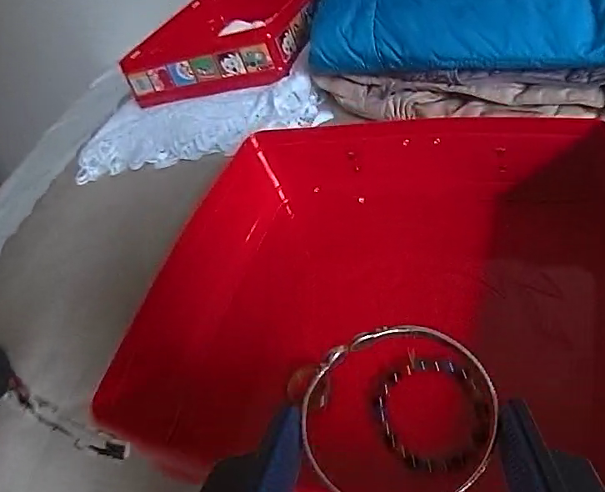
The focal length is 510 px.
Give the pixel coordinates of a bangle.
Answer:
(401,421)

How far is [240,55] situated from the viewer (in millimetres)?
515

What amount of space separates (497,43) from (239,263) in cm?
25.3

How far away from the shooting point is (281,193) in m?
0.399

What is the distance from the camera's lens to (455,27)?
363 millimetres

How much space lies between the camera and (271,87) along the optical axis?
18.96 inches

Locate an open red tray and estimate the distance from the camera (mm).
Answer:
(251, 246), 375 mm

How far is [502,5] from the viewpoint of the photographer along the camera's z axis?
343mm

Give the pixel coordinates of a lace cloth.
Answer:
(201, 138)

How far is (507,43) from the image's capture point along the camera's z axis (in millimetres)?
345

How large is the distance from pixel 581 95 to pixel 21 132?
1.334 metres

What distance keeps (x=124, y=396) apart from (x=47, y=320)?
0.217 metres

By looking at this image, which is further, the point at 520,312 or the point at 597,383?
the point at 520,312

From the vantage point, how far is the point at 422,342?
27.8 cm

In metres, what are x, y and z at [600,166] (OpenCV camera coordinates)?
(0.172, -0.050, 0.261)

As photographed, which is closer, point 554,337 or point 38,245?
point 554,337

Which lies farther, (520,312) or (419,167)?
(419,167)

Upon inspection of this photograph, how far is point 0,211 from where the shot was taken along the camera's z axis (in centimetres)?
66.9

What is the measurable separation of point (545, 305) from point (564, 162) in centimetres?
9.4

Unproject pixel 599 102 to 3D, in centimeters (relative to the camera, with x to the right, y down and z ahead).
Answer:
(21.6, -11.2, 32.6)
